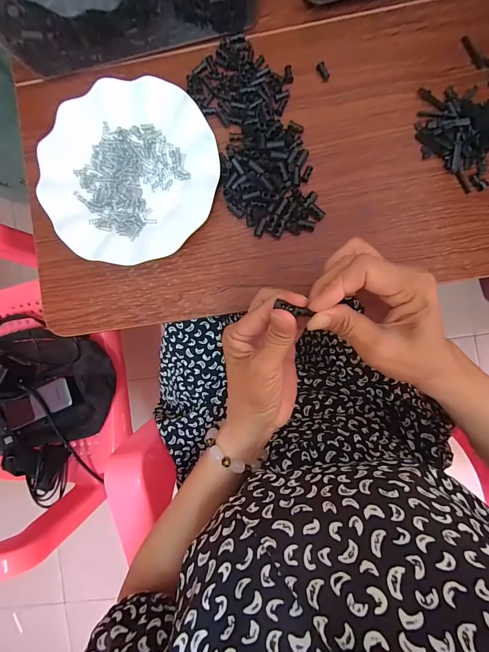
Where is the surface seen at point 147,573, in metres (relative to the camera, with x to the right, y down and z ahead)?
(-0.094, 0.240, 0.310)

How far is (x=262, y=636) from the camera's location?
166 millimetres

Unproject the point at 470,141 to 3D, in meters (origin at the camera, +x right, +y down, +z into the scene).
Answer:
(0.220, -0.179, 0.313)

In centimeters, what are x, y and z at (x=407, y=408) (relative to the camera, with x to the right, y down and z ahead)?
(19.4, 9.8, 38.2)

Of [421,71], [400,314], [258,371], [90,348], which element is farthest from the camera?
[90,348]

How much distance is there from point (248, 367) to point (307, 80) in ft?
1.012

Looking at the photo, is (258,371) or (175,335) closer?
(258,371)

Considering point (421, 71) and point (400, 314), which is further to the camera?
point (421, 71)

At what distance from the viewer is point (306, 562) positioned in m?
0.187

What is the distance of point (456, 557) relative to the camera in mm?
172

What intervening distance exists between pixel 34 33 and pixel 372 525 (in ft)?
1.630

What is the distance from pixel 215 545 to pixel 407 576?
116 millimetres

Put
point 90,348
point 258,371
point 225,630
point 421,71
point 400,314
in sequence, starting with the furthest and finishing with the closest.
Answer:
1. point 90,348
2. point 421,71
3. point 258,371
4. point 400,314
5. point 225,630

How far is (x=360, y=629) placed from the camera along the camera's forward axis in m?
0.162

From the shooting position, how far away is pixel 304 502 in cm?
21.7

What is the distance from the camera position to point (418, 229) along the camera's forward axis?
0.331 m

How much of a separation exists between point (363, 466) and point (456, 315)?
76.3 centimetres

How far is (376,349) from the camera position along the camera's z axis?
224 millimetres

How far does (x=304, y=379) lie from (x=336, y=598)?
0.872 ft

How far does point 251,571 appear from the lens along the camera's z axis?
0.188 metres

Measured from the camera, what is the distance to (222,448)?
0.277 metres

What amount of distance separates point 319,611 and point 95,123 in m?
0.452
